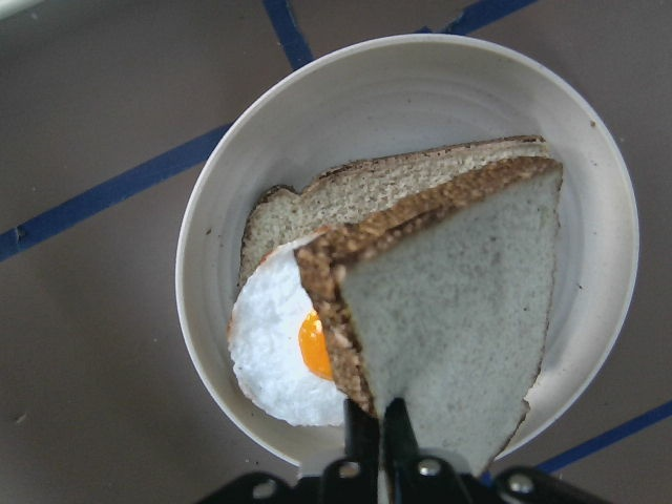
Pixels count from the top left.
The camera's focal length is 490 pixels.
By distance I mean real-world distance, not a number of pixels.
[request] Estimate the distance that separates the spot at (95, 69) and the spot at (40, 476).
[reply] Roughly 196 mm
[request] Estimate the distance that separates the spot at (309, 450) and the spot at (163, 401).
[reply] Roughly 75 mm
[request] Estimate the distance that separates the spot at (378, 32) and the spot at (328, 103).
[reply] Roughly 40 mm
[request] So how far away from us is the spot at (40, 476) in this picture?
[reply] Roughly 237 mm
[request] Which one's further back, the spot at (482, 372) or the spot at (95, 69)?
[reply] The spot at (95, 69)
[request] Is the spot at (328, 103) less than 100 mm out from the lens?
[reply] No
